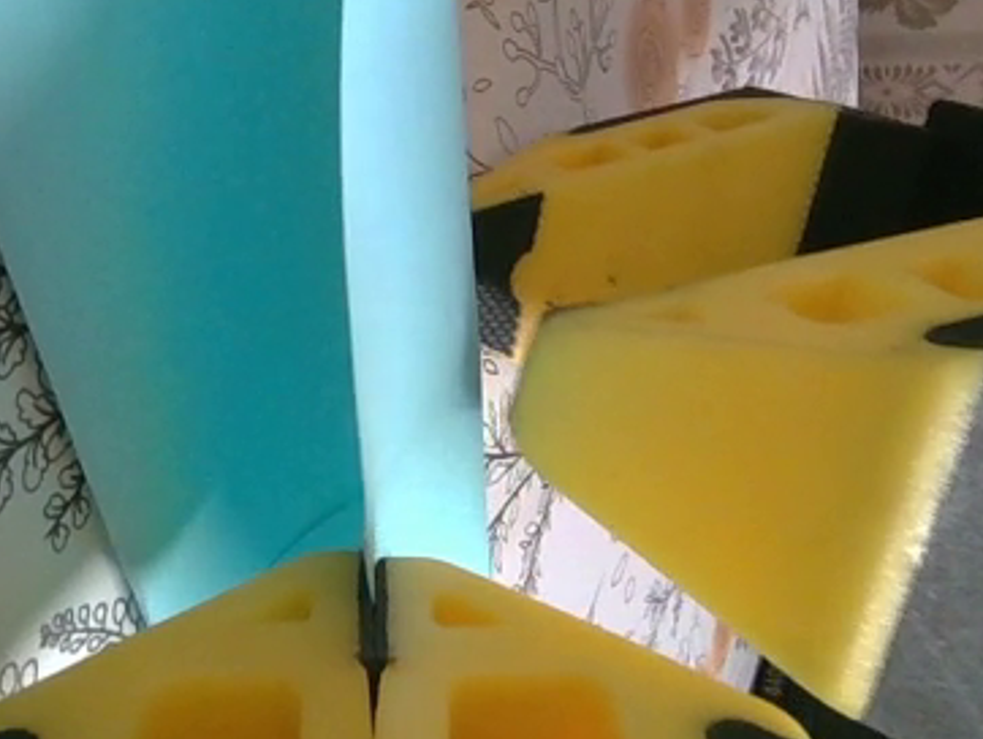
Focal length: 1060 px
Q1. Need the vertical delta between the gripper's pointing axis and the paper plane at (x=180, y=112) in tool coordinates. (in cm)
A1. up by 4.0 centimeters

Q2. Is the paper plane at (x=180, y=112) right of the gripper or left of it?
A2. left

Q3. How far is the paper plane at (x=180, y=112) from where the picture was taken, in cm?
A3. ~9.2 centimeters

